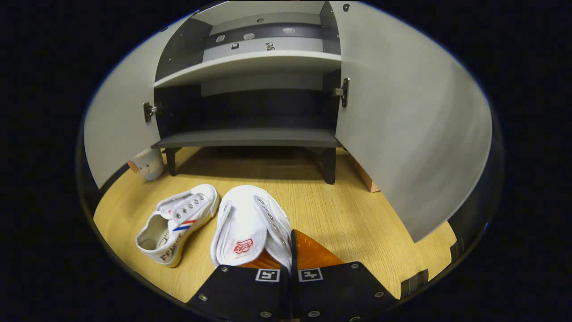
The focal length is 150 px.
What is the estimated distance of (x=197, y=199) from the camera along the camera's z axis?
0.715 ft

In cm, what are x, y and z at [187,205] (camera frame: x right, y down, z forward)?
(-17.4, 8.0, 19.7)

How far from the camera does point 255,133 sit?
12.61 inches

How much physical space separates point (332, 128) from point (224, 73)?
365 millimetres

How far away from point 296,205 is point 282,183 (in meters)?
0.082

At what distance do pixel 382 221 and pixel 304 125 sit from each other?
1.124 ft

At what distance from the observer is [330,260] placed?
78mm

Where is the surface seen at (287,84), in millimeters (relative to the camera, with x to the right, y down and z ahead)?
(1, -356, 478)

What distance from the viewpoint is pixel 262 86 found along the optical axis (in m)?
0.477

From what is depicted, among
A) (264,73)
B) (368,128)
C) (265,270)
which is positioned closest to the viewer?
(265,270)

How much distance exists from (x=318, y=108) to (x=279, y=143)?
355 mm

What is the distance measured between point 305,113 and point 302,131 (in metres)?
0.255

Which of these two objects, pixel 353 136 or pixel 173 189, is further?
pixel 173 189

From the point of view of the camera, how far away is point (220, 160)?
1.431ft

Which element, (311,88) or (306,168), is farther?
(311,88)

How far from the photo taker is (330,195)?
1.049ft

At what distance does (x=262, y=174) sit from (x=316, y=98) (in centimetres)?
40.3

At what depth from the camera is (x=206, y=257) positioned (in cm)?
16.5

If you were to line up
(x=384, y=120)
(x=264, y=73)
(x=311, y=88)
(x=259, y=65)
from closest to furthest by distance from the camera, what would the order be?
1. (x=384, y=120)
2. (x=259, y=65)
3. (x=264, y=73)
4. (x=311, y=88)

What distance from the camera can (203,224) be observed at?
218mm

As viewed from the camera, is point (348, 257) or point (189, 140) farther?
point (189, 140)

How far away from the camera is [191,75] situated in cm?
22.9

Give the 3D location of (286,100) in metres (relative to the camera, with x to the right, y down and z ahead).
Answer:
(-0.003, -0.288, 0.515)
